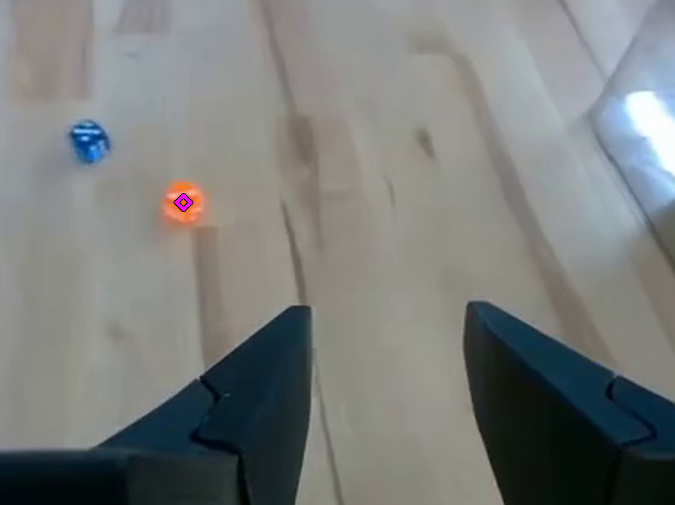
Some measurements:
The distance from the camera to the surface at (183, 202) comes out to 10.2 in.
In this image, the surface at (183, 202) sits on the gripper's left.
